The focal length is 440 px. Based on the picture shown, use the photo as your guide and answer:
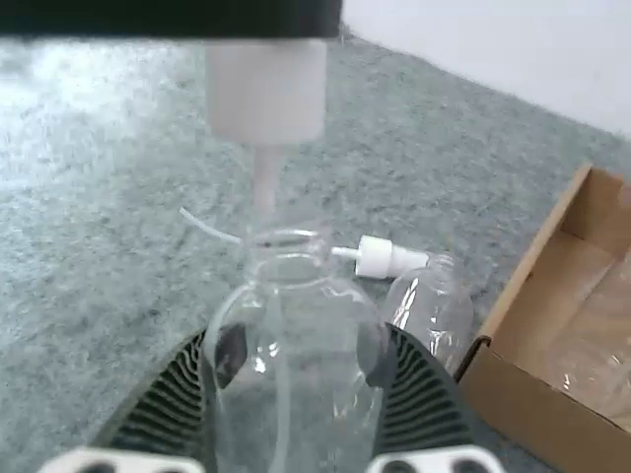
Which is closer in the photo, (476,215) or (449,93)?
(476,215)

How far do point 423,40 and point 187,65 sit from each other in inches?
9.21

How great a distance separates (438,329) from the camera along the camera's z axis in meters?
0.23

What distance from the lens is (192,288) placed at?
0.783ft

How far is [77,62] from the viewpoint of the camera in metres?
0.42

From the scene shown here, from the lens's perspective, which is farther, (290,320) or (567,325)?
(567,325)

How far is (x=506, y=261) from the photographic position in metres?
0.27

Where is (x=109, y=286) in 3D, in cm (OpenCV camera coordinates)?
(-11.5, 2.6, 23.8)

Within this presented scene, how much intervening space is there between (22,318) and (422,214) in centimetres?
23.2

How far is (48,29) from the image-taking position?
7.2 cm

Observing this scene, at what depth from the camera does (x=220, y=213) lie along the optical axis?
0.920ft

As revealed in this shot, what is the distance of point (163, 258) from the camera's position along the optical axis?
252mm

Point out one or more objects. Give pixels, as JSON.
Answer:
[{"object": "clear bottle", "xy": [291, 366]}]

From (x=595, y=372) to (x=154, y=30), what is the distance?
233 mm

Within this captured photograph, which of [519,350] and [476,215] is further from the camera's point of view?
[476,215]

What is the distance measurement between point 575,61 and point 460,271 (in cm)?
23.8

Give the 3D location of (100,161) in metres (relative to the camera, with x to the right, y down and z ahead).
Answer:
(-0.158, -0.054, 0.313)

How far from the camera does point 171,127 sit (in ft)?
1.14
